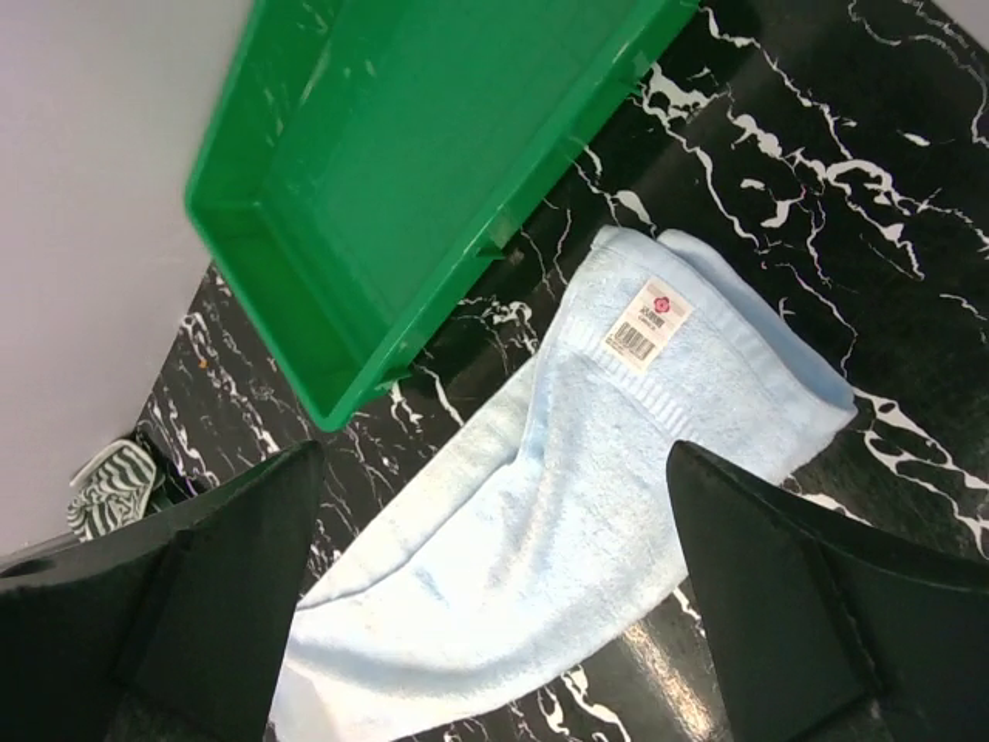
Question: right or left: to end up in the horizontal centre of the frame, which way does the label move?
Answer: left

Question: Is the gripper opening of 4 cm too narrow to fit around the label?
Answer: no

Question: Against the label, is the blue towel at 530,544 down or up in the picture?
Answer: down

